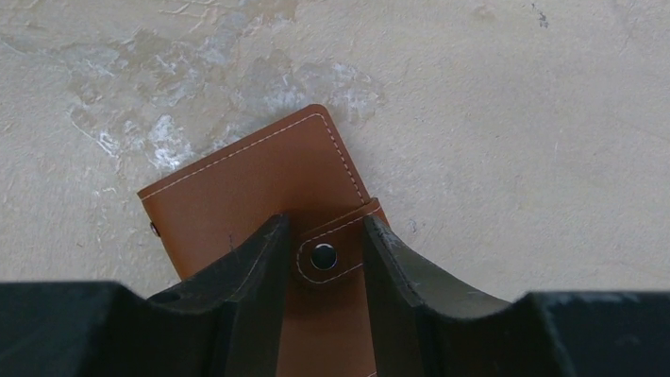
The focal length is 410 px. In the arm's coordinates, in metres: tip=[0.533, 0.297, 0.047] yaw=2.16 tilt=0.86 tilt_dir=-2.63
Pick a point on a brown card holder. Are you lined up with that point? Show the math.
Brown card holder: at (286, 171)
Spot straight below the gripper: (325, 228)
Offset right in the image ~ -0.015 m
Offset up in the image ~ 0.021 m
Image right, in the arm's axes = (cos(yaw), sin(yaw)) = (cos(2.16), sin(2.16)) = (-0.556, 0.831)
Image up, in the arm's axes = (-sin(yaw), cos(yaw)) = (-0.831, -0.556)
Move = offset right * image right + offset up * image up = -0.015 * (-0.556, 0.831) + 0.021 * (-0.831, -0.556) = (-0.009, -0.024) m
Target = tip + move = (0.533, 0.297) + (-0.009, -0.024) = (0.524, 0.273) m
Distance to move = sqrt((-0.009)**2 + (-0.024)**2) = 0.026 m
Lined up (within 0.02 m)? 0.026 >= 0.02, so no
